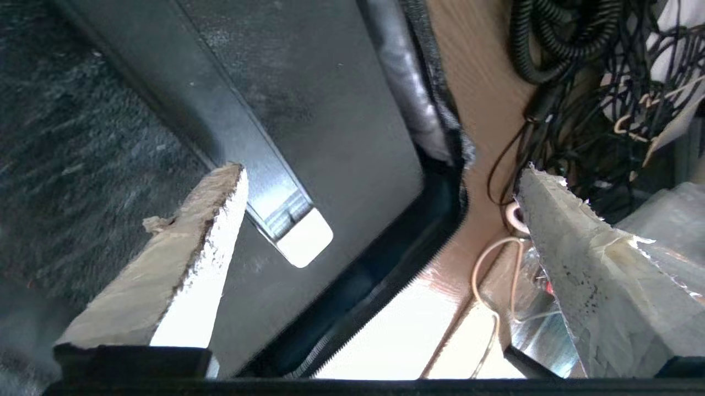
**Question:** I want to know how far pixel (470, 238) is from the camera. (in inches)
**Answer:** About 21.8in

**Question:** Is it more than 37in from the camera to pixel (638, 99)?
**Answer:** No

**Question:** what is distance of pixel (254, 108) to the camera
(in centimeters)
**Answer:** About 13.6cm

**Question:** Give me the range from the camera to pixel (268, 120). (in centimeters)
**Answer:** About 14.2cm

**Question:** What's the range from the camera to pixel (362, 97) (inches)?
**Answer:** About 6.6in

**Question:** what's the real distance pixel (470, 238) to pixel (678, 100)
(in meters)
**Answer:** About 0.449m

